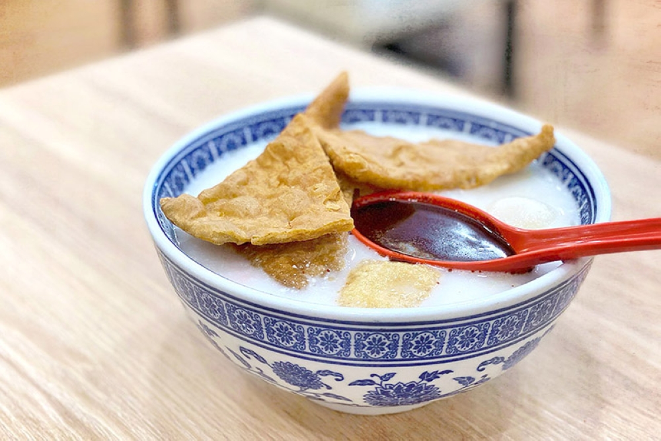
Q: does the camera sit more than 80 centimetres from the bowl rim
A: Nope.
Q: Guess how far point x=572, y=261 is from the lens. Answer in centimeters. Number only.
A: 34.3
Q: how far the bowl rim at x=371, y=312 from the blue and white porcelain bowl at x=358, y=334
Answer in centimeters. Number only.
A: 1.0
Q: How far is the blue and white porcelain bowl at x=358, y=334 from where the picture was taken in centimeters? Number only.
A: 32.5
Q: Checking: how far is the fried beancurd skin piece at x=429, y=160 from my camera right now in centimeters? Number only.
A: 42.5
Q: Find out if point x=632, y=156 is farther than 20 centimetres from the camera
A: Yep.
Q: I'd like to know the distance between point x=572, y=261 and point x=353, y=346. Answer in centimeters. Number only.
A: 8.4
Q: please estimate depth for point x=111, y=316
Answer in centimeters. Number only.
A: 43.7
